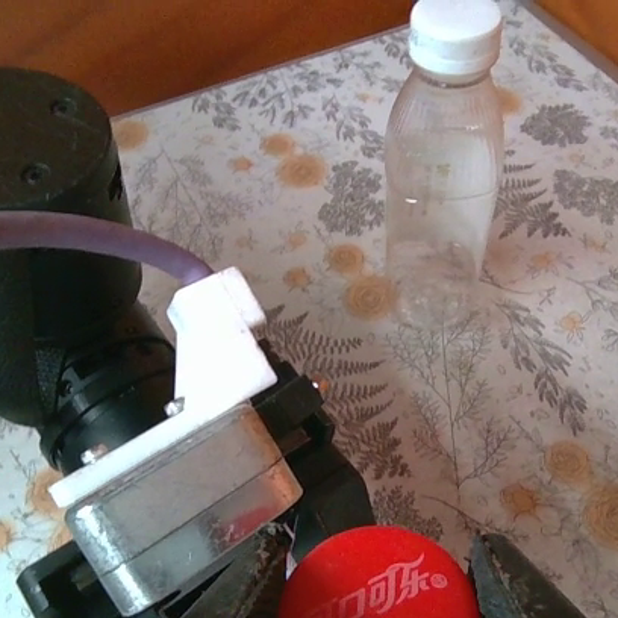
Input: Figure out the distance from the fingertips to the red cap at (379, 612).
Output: 1.4cm
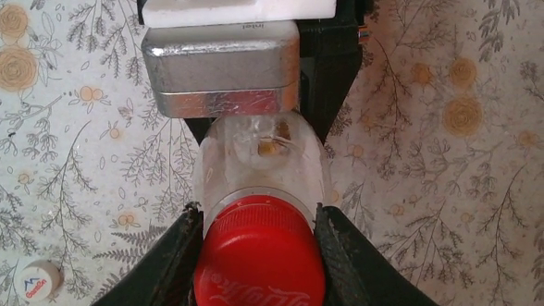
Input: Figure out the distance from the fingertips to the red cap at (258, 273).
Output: 1.8cm
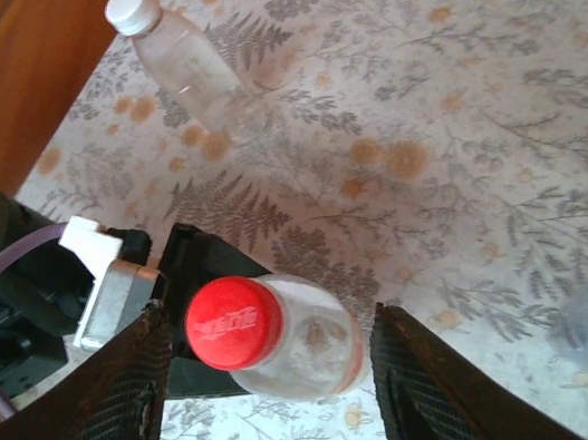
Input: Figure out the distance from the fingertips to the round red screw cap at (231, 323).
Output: 4.7cm
